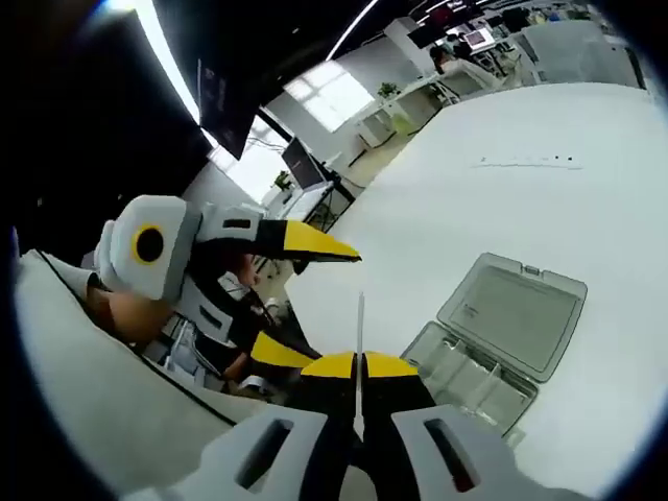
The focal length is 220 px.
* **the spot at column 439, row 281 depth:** 0.336 meters.
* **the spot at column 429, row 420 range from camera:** 0.049 meters.
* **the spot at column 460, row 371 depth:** 0.218 meters.
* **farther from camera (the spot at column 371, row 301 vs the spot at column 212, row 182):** The spot at column 212, row 182.
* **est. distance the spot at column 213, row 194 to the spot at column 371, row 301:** 4.371 meters.
